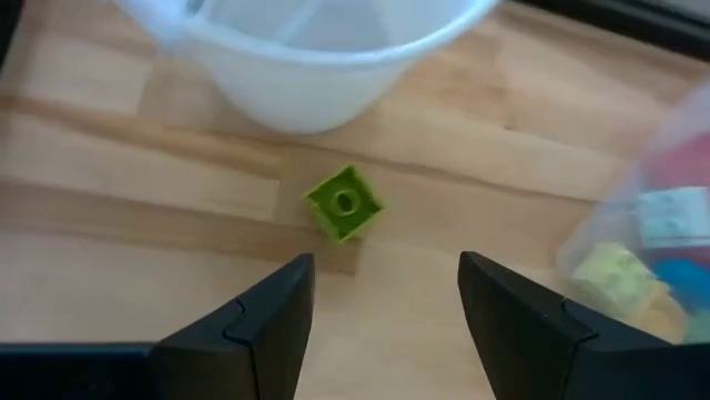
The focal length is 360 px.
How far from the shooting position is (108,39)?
20.0 cm

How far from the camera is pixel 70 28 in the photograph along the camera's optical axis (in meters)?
0.196

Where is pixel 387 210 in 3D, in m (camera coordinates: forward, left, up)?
(0.217, -0.018, -0.004)

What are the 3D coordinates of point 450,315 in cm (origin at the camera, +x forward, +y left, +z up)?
(21.7, -5.6, -6.7)

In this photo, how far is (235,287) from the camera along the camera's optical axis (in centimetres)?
19.5

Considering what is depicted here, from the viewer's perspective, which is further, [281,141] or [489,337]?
[281,141]

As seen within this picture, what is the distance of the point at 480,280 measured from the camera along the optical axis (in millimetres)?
90

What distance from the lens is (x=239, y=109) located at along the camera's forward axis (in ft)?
0.679

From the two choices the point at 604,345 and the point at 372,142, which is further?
the point at 372,142

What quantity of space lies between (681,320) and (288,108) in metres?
0.260

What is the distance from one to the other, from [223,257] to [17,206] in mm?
104

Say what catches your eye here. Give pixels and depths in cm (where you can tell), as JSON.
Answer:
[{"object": "small lime-green square plastic block", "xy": [345, 205], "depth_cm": 19.1}, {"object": "white plastic cup", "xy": [311, 56]}]

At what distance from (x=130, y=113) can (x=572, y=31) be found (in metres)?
0.303

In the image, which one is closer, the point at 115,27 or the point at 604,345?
the point at 604,345

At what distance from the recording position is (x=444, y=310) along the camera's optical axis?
21.7 centimetres

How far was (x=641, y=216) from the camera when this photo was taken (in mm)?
241

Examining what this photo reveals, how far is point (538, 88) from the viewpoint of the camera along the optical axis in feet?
0.822

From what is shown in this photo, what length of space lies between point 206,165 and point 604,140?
26.9 cm
